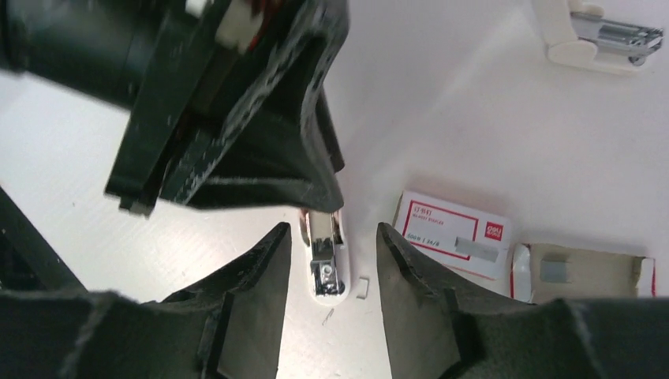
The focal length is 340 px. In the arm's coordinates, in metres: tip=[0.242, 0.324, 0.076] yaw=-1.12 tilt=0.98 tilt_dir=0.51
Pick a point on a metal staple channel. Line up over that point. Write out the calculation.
Metal staple channel: pixel (326, 261)
Spot straight below the gripper: (343, 225)
Gap right in the image ≈ -0.011 m
Gap up in the image ≈ -0.023 m
Image right, in the arm's axes = (cos(yaw), sin(yaw)) = (cos(-1.12), sin(-1.12)) = (0.436, -0.900)
Image up, in the arm's axes = (-sin(yaw), cos(yaw)) = (0.900, 0.436)
Move = gap right × image right + gap up × image up = -0.011 × (0.436, -0.900) + (-0.023) × (0.900, 0.436) = (-0.025, 0.000) m
New position = tip + move = (0.242, 0.324) + (-0.025, 0.000) = (0.217, 0.324) m
Length of the move = √((-0.025)² + 0.000²) = 0.025 m
Lined up before moving (within 0.02 m)? 0.025 ≥ 0.02, so no
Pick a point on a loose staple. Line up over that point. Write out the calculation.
Loose staple: pixel (363, 287)
Spot straight below the gripper: (343, 225)
Gap right in the image ≈ 0.013 m
Gap up in the image ≈ -0.041 m
Image right, in the arm's axes = (cos(yaw), sin(yaw)) = (cos(-1.12), sin(-1.12)) = (0.436, -0.900)
Image up, in the arm's axes = (-sin(yaw), cos(yaw)) = (0.900, 0.436)
Move = gap right × image right + gap up × image up = 0.013 × (0.436, -0.900) + (-0.041) × (0.900, 0.436) = (-0.031, -0.030) m
New position = tip + move = (0.242, 0.324) + (-0.031, -0.030) = (0.211, 0.294) m
Length of the move = √((-0.031)² + (-0.030)²) = 0.043 m
Lined up before moving (within 0.02 m)? 0.043 ≥ 0.02, so no
